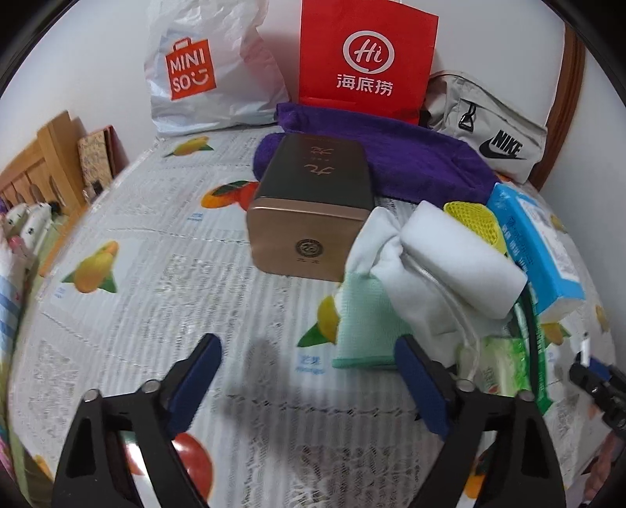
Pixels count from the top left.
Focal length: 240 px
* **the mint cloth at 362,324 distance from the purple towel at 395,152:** 0.30 m
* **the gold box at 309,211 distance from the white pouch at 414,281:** 0.07 m
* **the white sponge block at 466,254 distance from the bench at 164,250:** 0.23 m
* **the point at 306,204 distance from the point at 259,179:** 0.13 m
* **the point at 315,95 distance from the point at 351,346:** 0.41 m
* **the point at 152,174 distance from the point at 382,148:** 0.34 m
